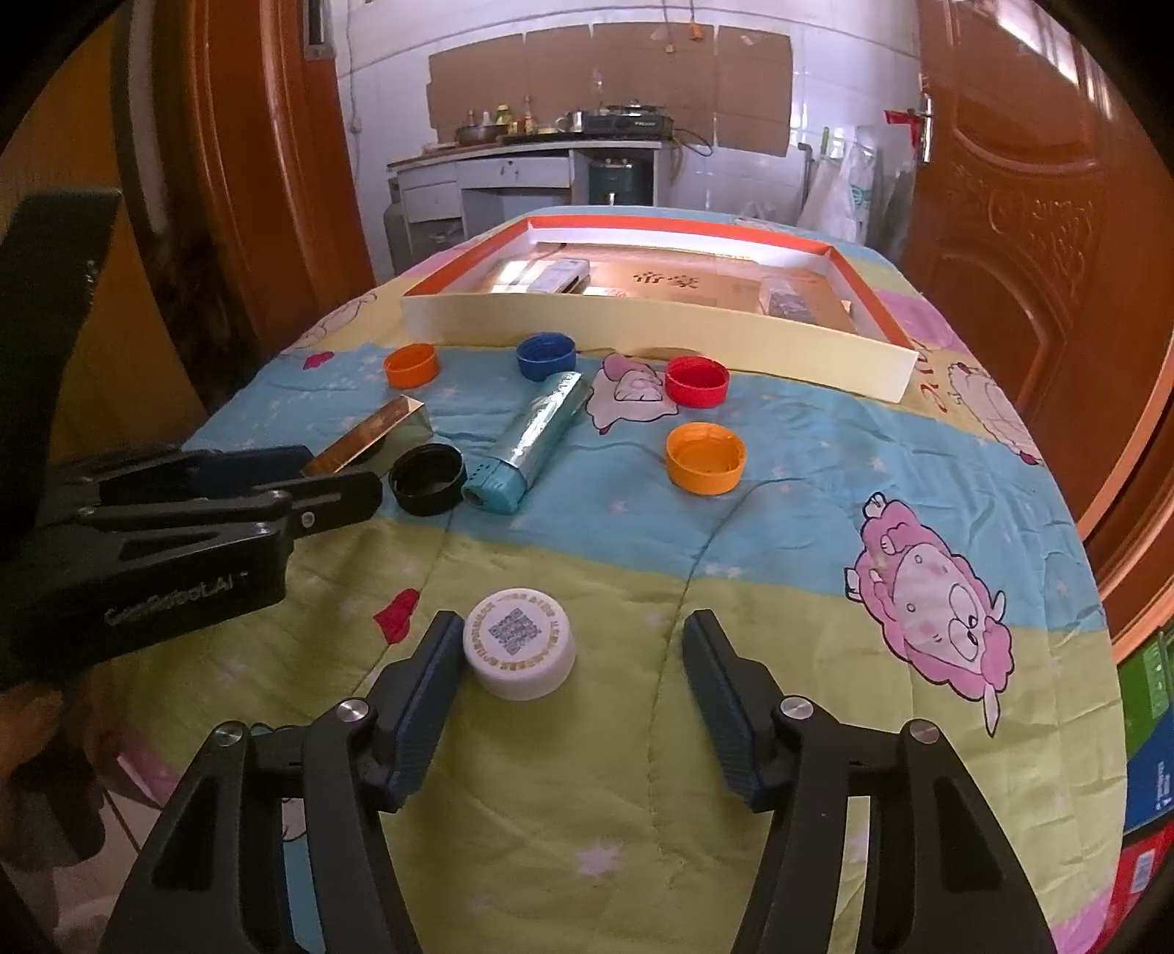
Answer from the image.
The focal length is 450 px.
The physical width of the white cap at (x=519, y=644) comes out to 29mm.
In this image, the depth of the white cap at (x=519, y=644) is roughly 113mm.
